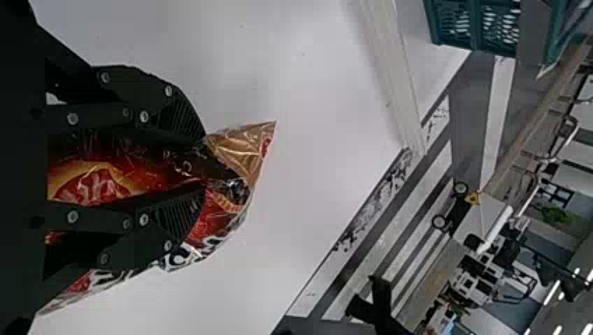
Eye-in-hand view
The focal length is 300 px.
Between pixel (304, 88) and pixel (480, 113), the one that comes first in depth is pixel (304, 88).
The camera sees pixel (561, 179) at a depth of 12.53 m.
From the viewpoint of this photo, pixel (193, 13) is 0.23 m away.
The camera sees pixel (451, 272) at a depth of 7.22 m.
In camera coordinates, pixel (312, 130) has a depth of 0.38 m.
